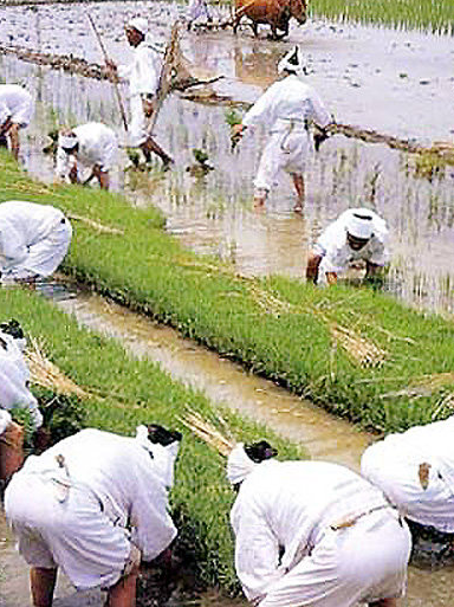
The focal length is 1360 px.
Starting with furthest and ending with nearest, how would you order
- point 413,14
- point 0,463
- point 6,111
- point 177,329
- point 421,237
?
point 413,14 > point 6,111 > point 421,237 > point 177,329 > point 0,463

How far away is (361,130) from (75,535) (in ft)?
30.5

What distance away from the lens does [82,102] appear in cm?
1506

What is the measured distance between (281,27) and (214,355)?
48.8 ft

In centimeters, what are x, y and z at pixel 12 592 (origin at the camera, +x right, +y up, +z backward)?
(-73, -98, -464)

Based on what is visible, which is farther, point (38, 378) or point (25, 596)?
point (38, 378)

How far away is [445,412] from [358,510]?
1.93m

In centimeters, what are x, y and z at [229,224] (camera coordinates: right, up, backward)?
(2, 56, -961)

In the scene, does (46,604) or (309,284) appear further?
(309,284)

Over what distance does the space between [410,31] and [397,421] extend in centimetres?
1667

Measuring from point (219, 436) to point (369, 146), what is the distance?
7.41m

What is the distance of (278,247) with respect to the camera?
8.97m

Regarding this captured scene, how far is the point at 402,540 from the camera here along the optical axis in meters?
3.93

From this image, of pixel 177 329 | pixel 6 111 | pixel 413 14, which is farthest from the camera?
pixel 413 14

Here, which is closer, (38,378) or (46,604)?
(46,604)

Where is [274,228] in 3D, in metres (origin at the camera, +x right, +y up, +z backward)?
(0.33, 0.52, -9.44)

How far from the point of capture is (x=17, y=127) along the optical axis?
11.7 meters

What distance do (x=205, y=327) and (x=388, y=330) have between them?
3.22 ft

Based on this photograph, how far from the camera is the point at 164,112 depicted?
14.3 m

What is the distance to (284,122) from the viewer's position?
9.74m

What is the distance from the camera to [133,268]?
7932 mm

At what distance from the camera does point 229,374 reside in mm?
6742

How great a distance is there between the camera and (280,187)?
10693mm
